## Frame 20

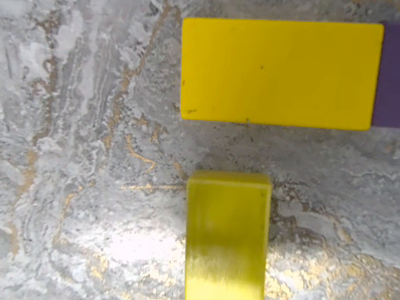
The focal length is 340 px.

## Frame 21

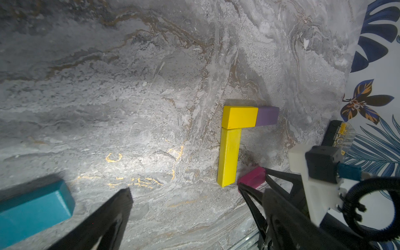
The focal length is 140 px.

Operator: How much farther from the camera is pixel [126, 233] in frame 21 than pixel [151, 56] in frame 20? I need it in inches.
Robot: 1.8 inches
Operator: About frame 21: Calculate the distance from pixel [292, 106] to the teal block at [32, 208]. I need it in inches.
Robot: 15.6 inches
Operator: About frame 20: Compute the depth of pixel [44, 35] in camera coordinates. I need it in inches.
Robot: 5.1 inches
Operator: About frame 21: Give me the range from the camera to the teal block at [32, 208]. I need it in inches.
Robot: 4.3 inches
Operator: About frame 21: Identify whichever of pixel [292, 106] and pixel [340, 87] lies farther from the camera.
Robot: pixel [340, 87]
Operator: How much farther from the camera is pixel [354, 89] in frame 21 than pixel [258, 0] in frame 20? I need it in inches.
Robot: 14.0 inches
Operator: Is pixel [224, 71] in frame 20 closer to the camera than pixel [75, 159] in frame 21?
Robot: yes
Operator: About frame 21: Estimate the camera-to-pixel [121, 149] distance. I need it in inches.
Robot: 5.8 inches
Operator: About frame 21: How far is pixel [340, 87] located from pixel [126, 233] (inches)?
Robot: 23.7 inches
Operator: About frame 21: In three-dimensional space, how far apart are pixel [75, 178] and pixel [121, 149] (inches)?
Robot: 1.8 inches
